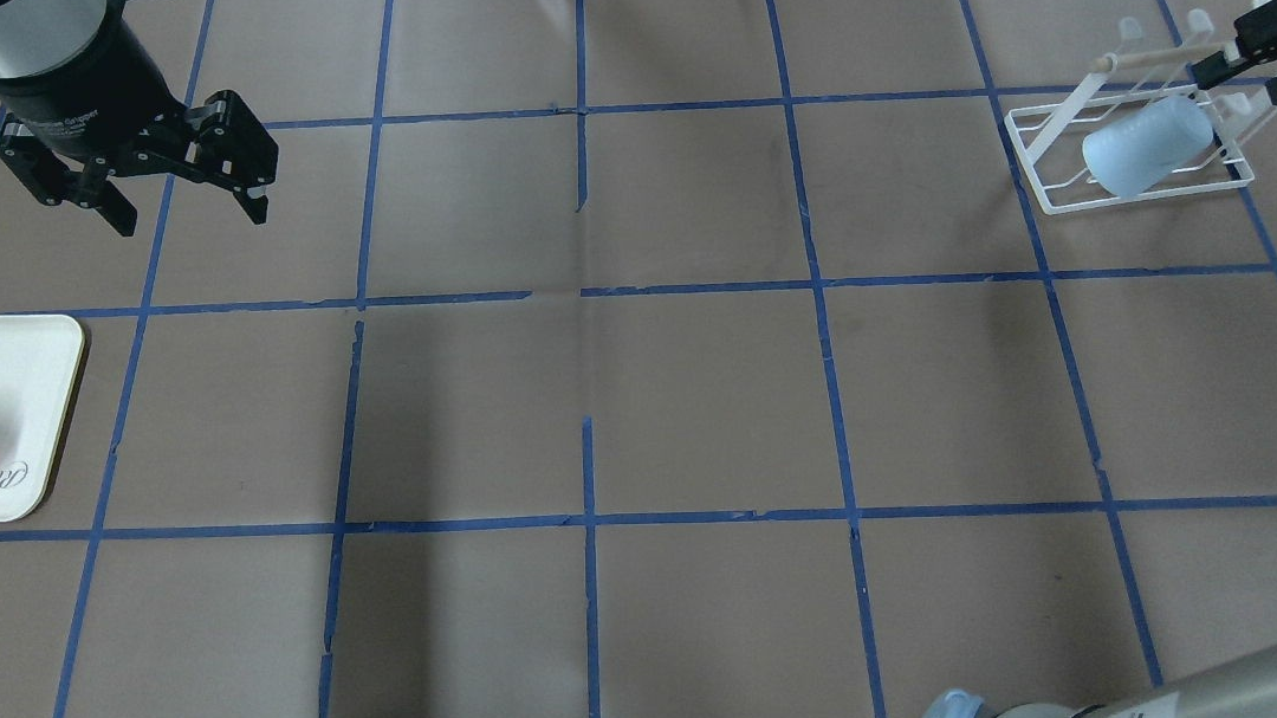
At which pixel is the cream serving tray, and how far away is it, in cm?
(15, 376), 87.5 cm
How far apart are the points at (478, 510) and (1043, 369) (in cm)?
57.7
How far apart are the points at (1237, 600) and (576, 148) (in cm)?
76.4
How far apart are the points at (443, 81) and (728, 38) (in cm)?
35.2
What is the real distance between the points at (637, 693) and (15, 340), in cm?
74.5
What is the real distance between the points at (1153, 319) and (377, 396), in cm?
79.1
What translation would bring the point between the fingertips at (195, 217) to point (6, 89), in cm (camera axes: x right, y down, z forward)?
-2.6, -4.7, -15.3
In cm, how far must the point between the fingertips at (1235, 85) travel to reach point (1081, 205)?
26.0
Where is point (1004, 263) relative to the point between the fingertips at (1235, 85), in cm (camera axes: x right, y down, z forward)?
-6.2, 12.7, 22.4
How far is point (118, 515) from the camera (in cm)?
80.9
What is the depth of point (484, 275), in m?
0.901
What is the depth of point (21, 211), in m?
0.966
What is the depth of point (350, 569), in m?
0.776
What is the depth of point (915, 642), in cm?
72.4
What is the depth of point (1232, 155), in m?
0.901
